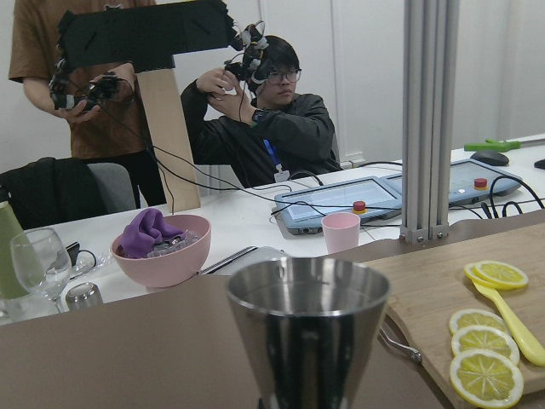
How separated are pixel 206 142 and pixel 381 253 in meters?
0.916

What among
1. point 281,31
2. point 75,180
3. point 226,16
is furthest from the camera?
point 281,31

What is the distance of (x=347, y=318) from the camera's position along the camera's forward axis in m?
0.135

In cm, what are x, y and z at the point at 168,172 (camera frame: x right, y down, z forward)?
(-29.8, -9.8, 112.8)

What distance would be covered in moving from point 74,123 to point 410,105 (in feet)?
4.198

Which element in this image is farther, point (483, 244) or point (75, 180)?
point (75, 180)

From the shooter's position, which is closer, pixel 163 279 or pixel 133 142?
pixel 163 279

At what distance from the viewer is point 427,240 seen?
1.982 feet

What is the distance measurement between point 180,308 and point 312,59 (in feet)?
7.326

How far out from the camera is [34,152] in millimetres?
2279

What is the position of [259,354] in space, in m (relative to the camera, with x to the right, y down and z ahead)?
(-0.005, 0.055, 0.147)

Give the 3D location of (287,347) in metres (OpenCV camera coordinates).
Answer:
(0.005, 0.049, 0.139)

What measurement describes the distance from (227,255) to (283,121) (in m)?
0.522

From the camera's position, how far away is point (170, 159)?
1.121 meters

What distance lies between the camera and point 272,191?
1.228m

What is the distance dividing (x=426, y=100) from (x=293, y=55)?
88.1 cm

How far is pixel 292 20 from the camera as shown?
2.367m

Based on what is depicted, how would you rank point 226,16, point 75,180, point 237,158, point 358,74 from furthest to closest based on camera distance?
point 358,74 > point 237,158 > point 75,180 > point 226,16

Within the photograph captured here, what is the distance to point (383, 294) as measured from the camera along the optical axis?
0.155 m

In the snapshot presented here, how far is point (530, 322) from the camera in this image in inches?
15.87

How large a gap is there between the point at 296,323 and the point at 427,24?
0.492m

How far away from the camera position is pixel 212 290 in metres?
0.560

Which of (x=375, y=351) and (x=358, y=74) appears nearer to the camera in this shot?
(x=375, y=351)
